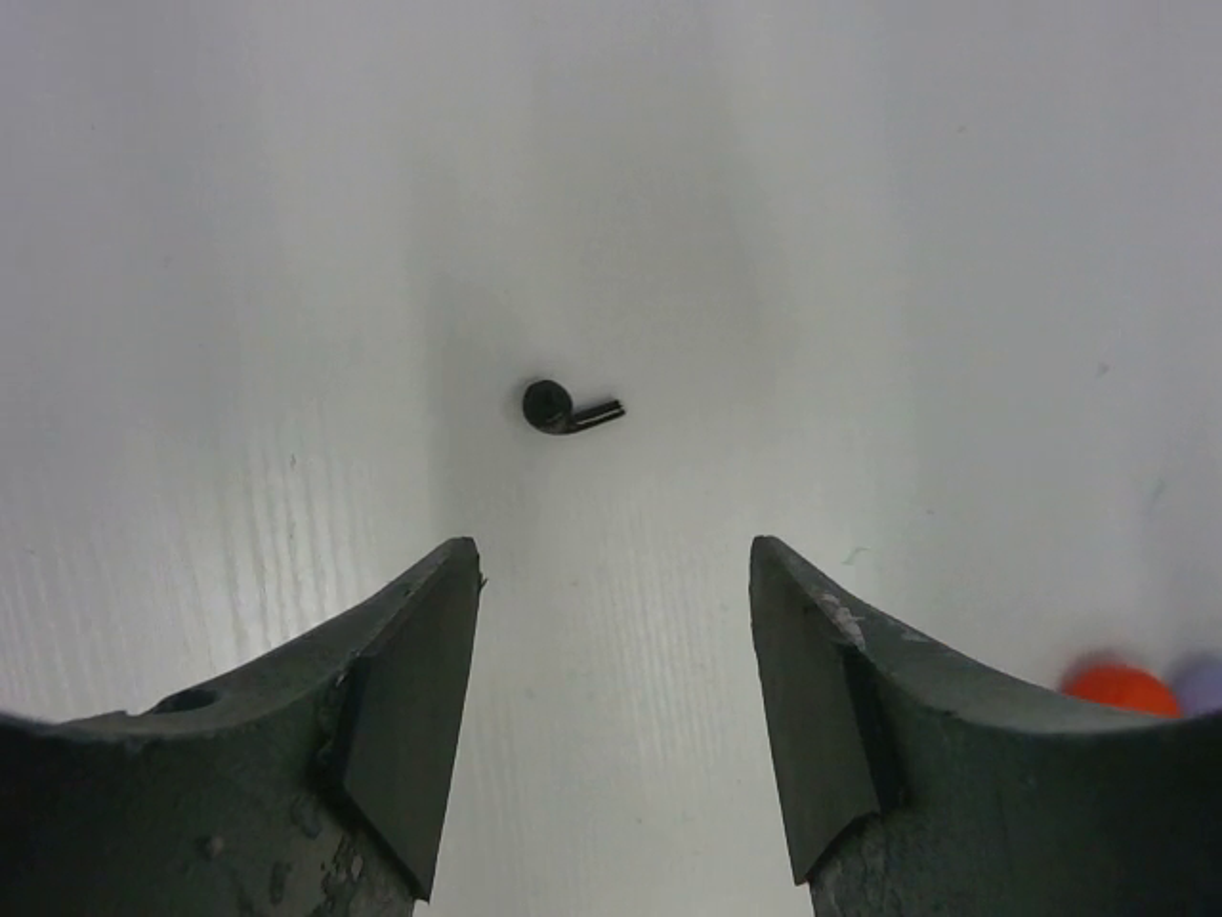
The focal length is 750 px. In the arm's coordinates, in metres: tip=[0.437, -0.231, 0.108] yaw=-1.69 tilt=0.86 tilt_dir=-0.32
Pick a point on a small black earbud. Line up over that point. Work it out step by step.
Small black earbud: at (548, 411)
Spot straight below the gripper: (546, 503)
Offset right in the picture ≈ 0.001 m
Offset up in the picture ≈ 0.029 m
Picture right, in the arm's axes = (cos(yaw), sin(yaw)) = (cos(-1.69), sin(-1.69)) = (-0.119, -0.993)
Picture up, in the arm's axes = (-sin(yaw), cos(yaw)) = (0.993, -0.119)
Move = offset right · picture right + offset up · picture up = 0.001 · (-0.119, -0.993) + 0.029 · (0.993, -0.119) = (0.029, -0.004) m
Target = tip + move = (0.437, -0.231) + (0.029, -0.004) = (0.466, -0.235) m
Length of the move = √(0.029² + (-0.004)²) = 0.029 m
Lined up before moving (within 0.02 m)? 0.029 ≥ 0.02, so no
